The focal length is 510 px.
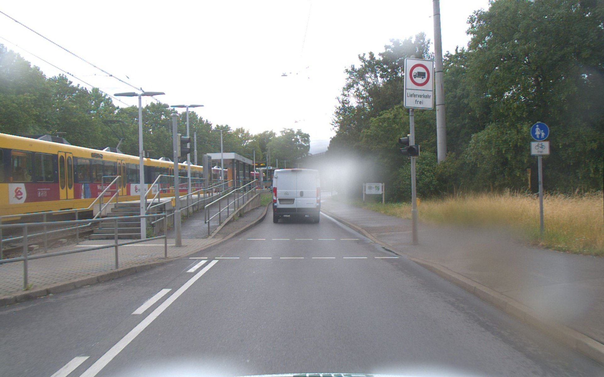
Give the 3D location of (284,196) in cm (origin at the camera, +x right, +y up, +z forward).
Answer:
(-90, -44, 2062)

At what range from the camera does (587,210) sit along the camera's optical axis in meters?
12.0

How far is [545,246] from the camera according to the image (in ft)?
37.1

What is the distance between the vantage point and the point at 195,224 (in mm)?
17632

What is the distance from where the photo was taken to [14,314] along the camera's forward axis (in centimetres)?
597

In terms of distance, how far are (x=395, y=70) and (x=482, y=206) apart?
4809 millimetres

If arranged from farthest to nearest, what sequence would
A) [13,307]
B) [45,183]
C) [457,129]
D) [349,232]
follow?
[457,129] → [45,183] → [349,232] → [13,307]

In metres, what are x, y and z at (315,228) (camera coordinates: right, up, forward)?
(0.29, -1.46, 18.03)

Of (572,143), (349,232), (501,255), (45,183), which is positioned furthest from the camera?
(572,143)

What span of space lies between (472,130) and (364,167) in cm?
808

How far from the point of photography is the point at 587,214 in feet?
39.5

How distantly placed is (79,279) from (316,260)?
4.41 meters

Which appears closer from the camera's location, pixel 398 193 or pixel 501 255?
pixel 501 255

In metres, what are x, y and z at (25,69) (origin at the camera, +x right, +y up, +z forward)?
(-31.45, 12.31, 56.77)

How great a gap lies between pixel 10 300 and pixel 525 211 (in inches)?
464

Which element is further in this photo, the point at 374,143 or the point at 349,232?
the point at 374,143

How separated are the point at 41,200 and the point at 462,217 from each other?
16159 mm

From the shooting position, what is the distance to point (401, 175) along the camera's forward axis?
1241 inches

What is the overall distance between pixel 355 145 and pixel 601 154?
16484mm

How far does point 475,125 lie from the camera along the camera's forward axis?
29.0 meters

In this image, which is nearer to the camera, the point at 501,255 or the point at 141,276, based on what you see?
the point at 141,276

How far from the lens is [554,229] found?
12082mm

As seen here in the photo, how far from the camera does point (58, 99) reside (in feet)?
218
